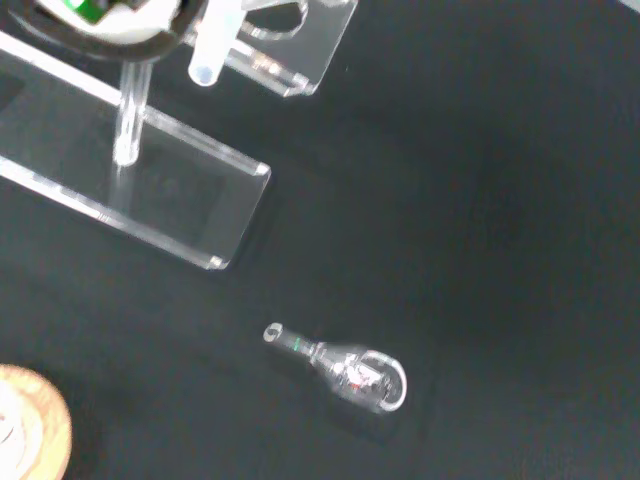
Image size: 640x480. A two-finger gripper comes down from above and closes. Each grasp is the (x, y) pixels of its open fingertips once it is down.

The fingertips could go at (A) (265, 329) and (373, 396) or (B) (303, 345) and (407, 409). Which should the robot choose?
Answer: B

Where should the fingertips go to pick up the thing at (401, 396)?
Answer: [[303, 341], [409, 408]]

